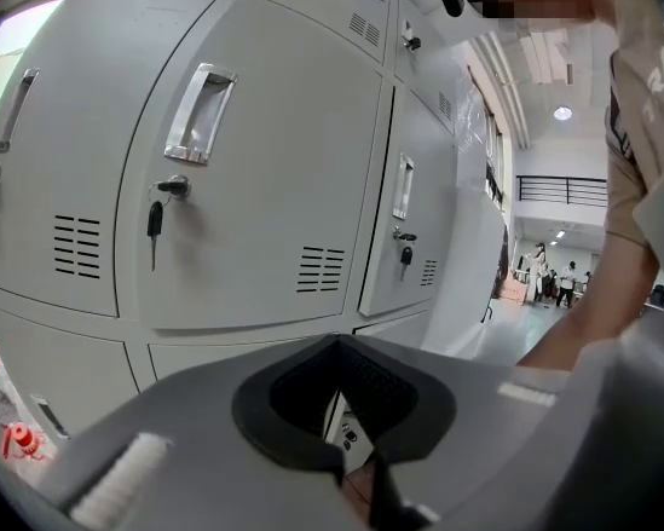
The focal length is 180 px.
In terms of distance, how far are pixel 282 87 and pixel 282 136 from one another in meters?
0.065

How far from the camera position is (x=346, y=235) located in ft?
0.833

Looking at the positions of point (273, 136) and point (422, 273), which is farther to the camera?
point (422, 273)

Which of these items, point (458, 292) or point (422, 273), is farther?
point (458, 292)

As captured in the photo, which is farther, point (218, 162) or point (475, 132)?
point (475, 132)

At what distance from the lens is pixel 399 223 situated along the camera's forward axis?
0.972ft

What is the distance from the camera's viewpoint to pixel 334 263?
0.254m

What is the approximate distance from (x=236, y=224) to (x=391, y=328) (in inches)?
13.69

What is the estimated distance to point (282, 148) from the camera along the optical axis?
0.176m

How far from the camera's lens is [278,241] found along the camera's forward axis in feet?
0.662

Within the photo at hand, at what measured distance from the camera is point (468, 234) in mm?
435

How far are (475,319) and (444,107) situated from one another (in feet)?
2.699

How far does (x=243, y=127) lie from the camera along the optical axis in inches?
5.82

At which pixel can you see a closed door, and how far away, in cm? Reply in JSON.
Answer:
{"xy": [259, 157], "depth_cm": 16.6}

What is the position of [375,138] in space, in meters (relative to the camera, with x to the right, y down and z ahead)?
(0.067, -0.197, 0.240)

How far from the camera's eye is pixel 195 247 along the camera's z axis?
0.155 meters

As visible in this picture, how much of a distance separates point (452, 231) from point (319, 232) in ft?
1.384

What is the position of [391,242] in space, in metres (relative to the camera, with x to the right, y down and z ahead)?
(0.099, -0.038, 0.294)
